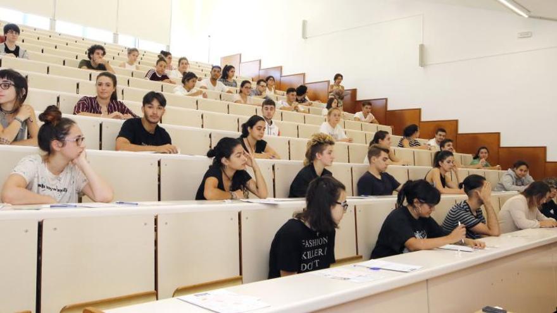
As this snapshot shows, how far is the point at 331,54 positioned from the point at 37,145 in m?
5.89

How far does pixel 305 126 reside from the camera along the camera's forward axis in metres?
4.32

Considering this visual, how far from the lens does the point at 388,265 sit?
4.68ft

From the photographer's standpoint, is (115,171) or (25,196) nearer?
(25,196)

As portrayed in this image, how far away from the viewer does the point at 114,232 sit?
135cm

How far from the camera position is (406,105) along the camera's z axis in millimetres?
6367

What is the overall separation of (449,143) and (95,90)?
134 inches

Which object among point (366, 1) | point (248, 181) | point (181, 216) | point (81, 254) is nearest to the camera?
point (81, 254)

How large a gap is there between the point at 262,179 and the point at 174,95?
178cm

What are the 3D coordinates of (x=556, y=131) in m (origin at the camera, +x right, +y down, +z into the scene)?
(3.10, -0.28, 5.15)

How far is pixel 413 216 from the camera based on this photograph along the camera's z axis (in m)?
2.10

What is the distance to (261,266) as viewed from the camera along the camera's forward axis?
67.9 inches

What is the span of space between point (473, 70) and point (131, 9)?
6.39 m

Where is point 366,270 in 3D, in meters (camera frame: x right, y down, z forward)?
(0.26, 0.34, 1.38)

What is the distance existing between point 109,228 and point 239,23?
811 centimetres

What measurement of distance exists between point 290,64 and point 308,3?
106 cm

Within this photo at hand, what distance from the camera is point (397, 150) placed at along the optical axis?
13.9ft

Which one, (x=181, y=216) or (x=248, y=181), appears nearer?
(x=181, y=216)

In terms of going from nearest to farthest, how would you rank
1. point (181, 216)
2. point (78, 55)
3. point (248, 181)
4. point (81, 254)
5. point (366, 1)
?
point (81, 254)
point (181, 216)
point (248, 181)
point (78, 55)
point (366, 1)

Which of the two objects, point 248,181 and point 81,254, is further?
point 248,181

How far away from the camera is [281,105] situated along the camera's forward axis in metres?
5.49

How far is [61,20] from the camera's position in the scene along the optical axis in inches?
316

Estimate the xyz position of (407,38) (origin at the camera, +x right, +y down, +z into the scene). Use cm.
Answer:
(180, -164, 644)
